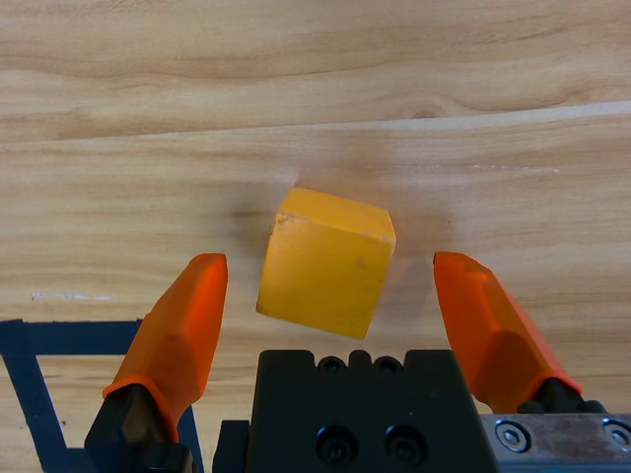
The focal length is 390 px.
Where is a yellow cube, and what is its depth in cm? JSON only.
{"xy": [327, 262], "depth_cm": 12.7}
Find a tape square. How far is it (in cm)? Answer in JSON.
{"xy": [31, 341], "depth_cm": 20.0}
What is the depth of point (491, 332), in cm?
10.7
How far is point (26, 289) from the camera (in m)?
0.19
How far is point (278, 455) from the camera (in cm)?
6.4
